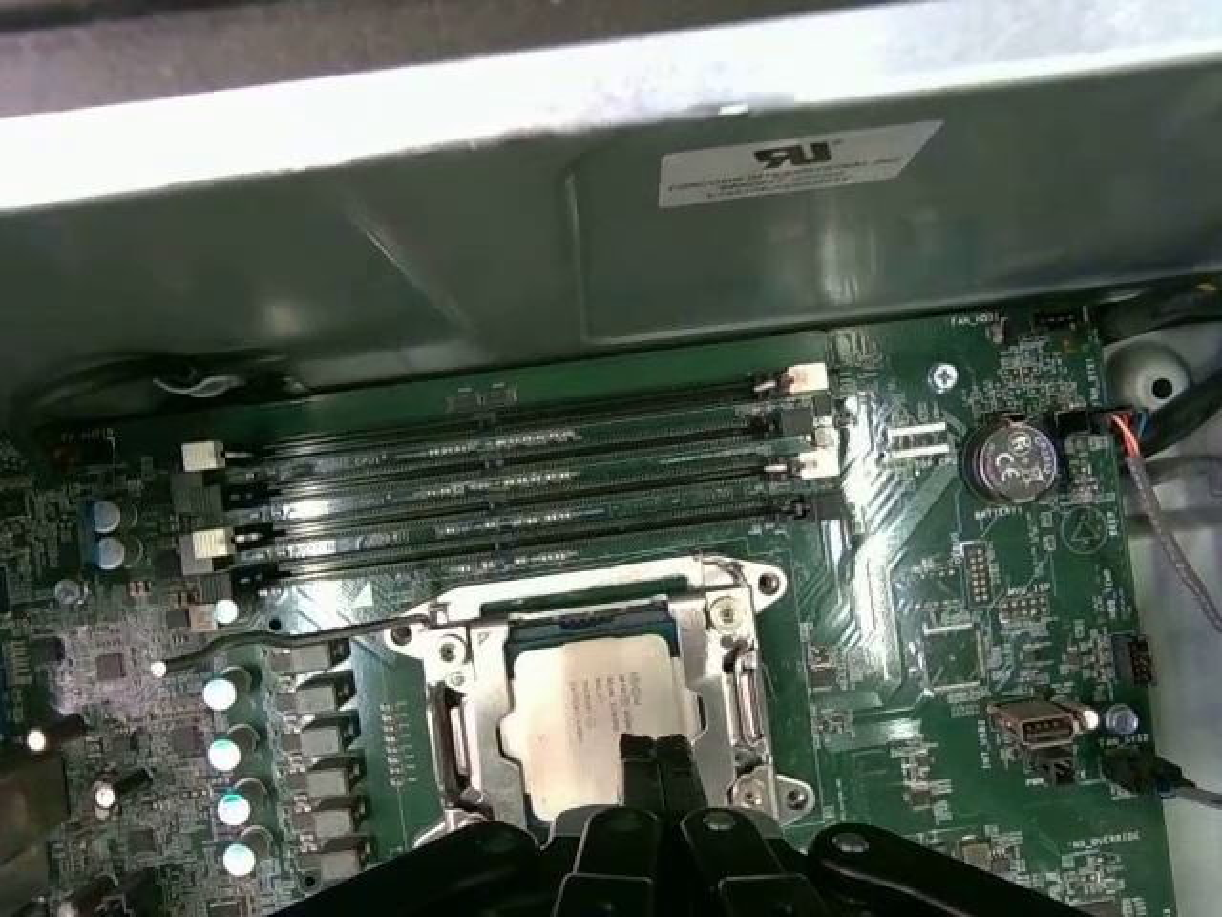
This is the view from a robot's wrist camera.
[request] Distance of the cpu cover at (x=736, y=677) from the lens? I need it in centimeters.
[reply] 18.7 cm
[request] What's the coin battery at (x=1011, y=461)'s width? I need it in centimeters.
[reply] 2.4 cm
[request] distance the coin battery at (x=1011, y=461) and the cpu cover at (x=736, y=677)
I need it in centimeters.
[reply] 8.8 cm
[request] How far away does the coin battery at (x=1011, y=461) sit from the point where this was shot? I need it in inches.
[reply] 7.5 in
